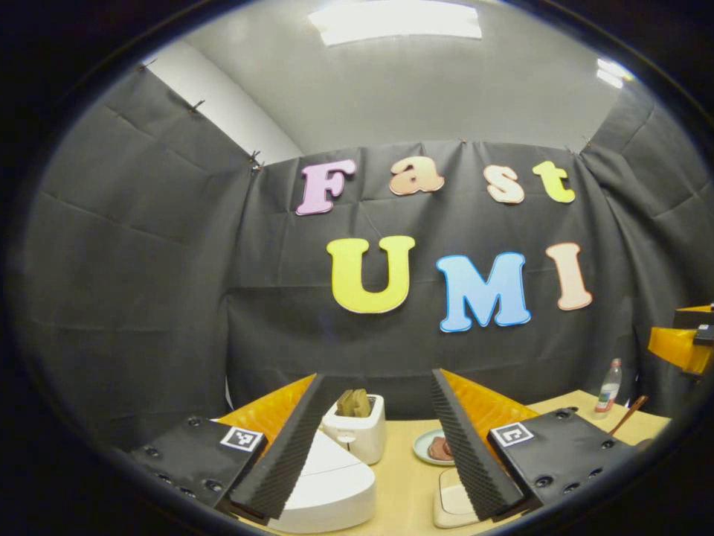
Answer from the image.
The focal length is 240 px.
measured depth of pixel column 281, row 141:
253.6 cm
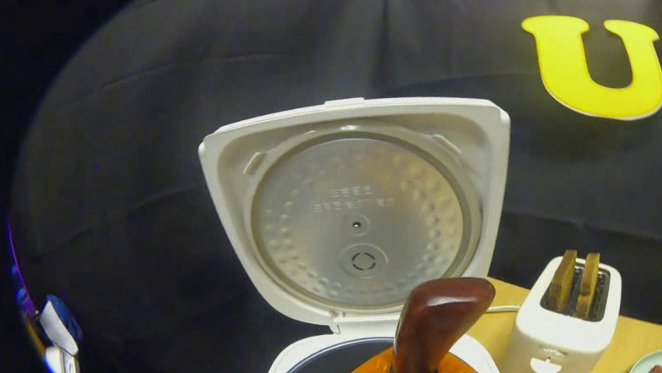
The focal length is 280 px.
measured depth of the lid near column 361, row 212:
20.5 cm
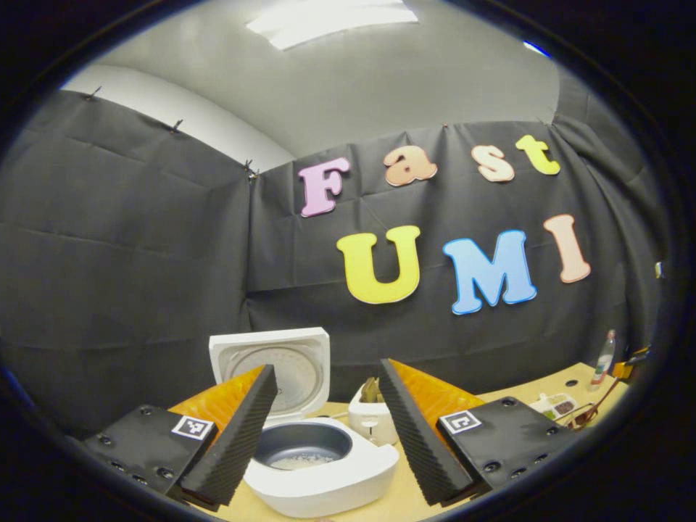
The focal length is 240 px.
measured depth of pixel column 489, row 292:
76.3 cm
